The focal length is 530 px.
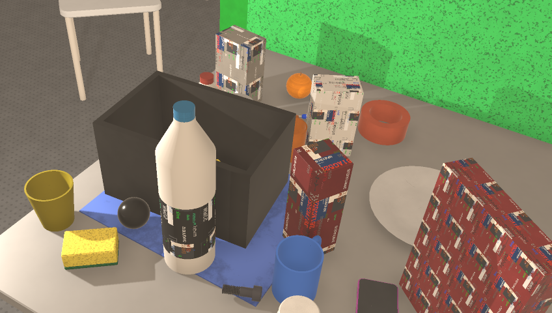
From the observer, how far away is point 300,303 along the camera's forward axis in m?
0.73

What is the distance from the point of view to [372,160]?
45.97 inches

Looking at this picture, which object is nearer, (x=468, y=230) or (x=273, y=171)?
(x=468, y=230)

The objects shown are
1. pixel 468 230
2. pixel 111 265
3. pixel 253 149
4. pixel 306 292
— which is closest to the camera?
pixel 468 230

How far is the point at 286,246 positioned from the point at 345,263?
139 millimetres

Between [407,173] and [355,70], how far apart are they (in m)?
0.40

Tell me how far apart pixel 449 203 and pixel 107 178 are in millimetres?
610

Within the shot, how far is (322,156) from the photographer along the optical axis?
0.83 metres

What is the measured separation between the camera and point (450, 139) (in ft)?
4.10

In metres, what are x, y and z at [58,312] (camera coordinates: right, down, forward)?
(-0.338, 0.241, 0.823)

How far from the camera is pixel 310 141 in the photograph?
1.14m

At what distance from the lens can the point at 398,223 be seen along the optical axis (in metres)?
1.01

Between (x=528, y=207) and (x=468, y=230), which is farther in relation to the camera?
(x=528, y=207)

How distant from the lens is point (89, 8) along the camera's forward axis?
91.77 inches

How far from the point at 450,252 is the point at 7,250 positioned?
72.2 cm

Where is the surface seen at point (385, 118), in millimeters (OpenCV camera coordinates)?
(264, -92, 1279)

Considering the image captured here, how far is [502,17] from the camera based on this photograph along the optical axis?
1.17m
